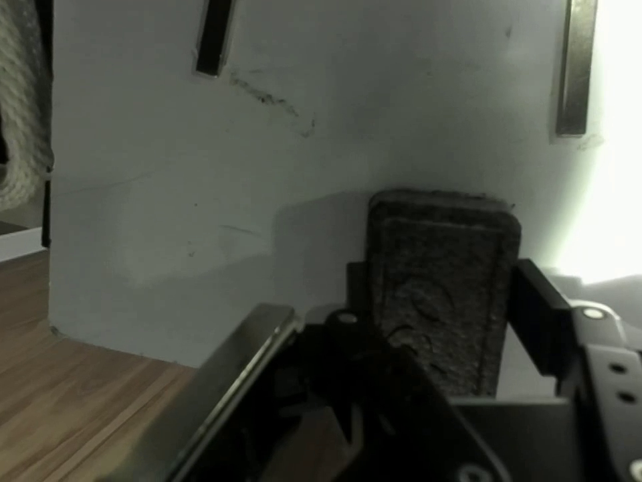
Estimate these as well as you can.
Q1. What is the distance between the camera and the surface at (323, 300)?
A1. 21.3 cm.

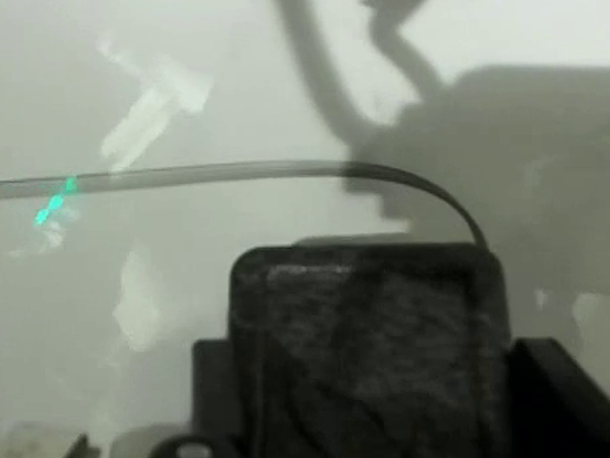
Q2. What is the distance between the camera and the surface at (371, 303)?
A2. 17.4 cm.

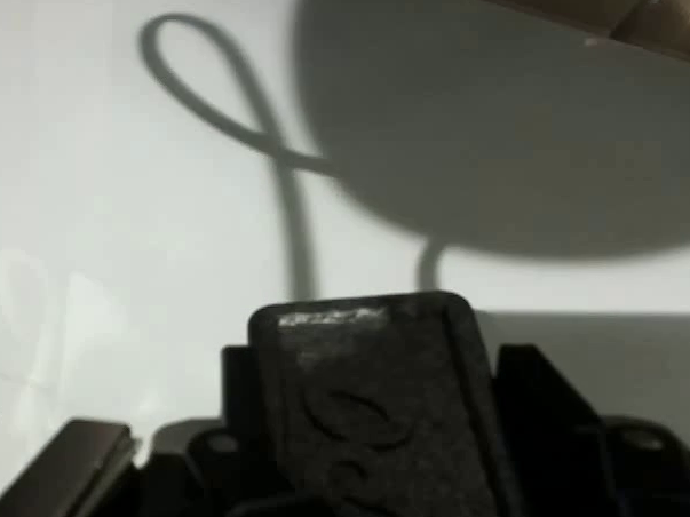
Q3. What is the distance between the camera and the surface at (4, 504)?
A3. 10.0 cm.

